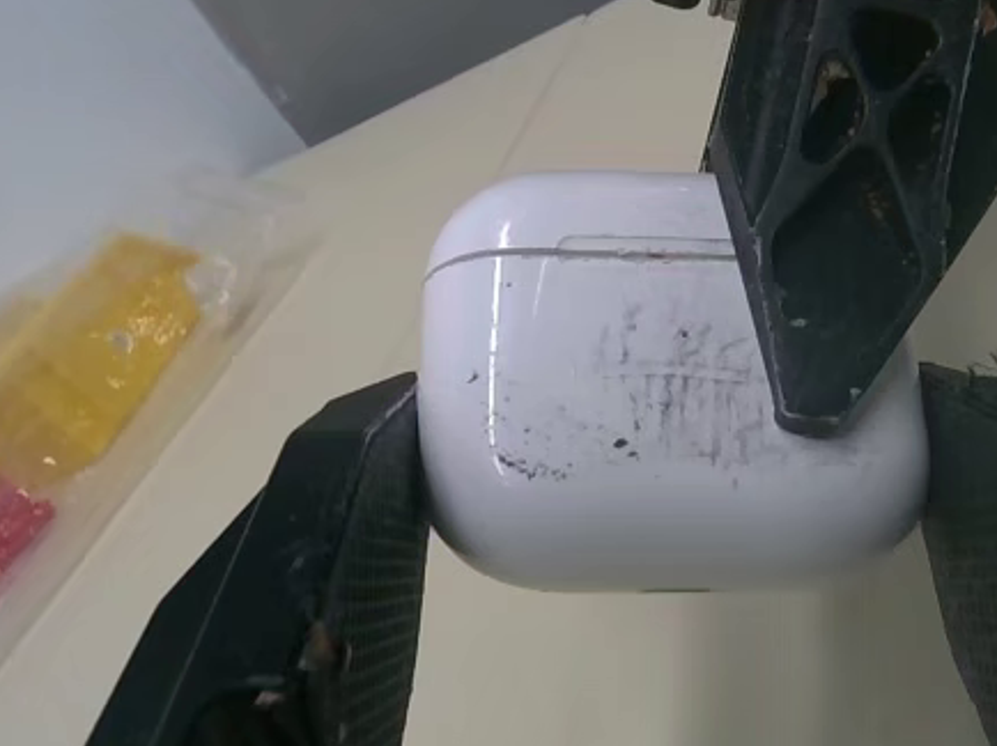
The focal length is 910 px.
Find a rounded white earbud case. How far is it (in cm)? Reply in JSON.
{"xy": [607, 451], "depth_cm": 8.3}
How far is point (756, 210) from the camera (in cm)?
8.6
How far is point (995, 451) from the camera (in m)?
0.08
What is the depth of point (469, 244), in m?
0.09
